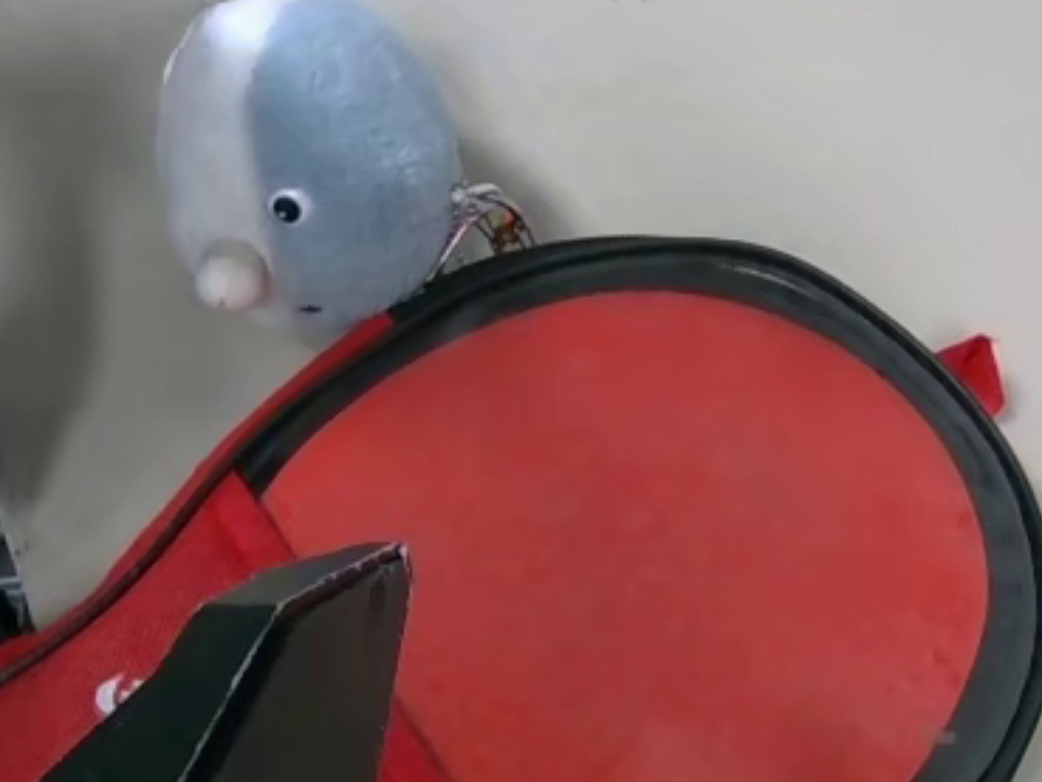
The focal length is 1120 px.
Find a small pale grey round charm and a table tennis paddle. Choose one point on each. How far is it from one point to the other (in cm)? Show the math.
Small pale grey round charm: at (306, 145), depth: about 23.5 cm
Table tennis paddle: at (662, 599), depth: about 23.5 cm
Offset across the image: about 12.2 cm
Depth offset = 23.5 - 23.5 = 0.0 cm
Straight-line distance = sqrt(offset across the image^2 + depth offset^2) = sqrt(12.2^2 + 0.0^2) = 12.2 cm
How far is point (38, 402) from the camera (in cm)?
26.0
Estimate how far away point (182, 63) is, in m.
0.235
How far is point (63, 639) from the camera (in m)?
0.219
